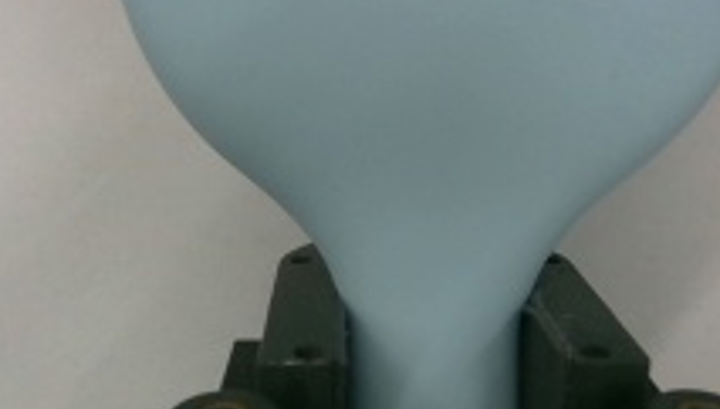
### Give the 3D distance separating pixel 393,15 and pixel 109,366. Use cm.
Looks like 12.0 cm.

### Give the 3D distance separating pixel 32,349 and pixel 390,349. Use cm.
Looks like 11.4 cm.

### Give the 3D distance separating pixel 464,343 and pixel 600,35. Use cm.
Looks like 3.3 cm.

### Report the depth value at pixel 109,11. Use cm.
Pixel 109,11 sits about 18.5 cm away.

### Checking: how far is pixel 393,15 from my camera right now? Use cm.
Estimated at 6.8 cm.

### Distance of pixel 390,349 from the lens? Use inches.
Pixel 390,349 sits about 3.1 in away.

